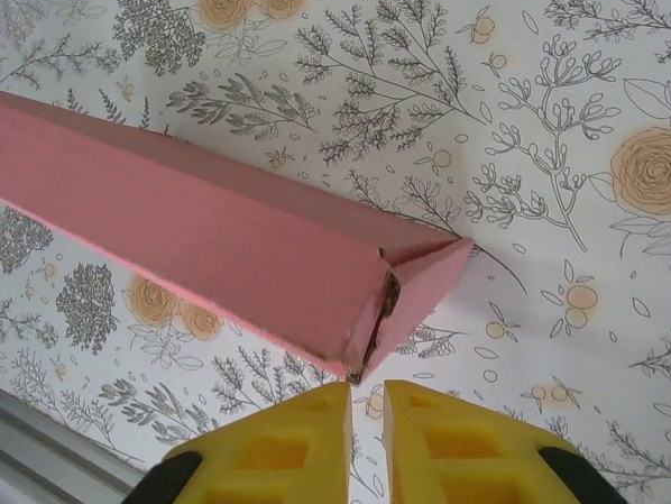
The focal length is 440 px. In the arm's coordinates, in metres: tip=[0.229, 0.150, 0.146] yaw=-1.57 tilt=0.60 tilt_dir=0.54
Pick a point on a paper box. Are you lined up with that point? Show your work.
Paper box: pixel (322, 273)
Spot straight below the gripper: (454, 319)
Error right in the image ~ -0.010 m
Error up in the image ~ 0.027 m
Image right, in the arm's axes = (cos(yaw), sin(yaw)) = (cos(-1.57), sin(-1.57)) = (0.001, -1.000)
Image up, in the arm's axes = (-sin(yaw), cos(yaw)) = (1.000, 0.001)
Move = error right * image right + error up * image up = -0.010 * (0.001, -1.000) + 0.027 * (1.000, 0.001) = (0.027, 0.010) m
New position = tip + move = (0.229, 0.150) + (0.027, 0.010) = (0.256, 0.160) m
Distance to move = sqrt(0.027**2 + 0.010**2) = 0.029 m
Lined up (within 0.02 m)? 0.029 >= 0.02, so no
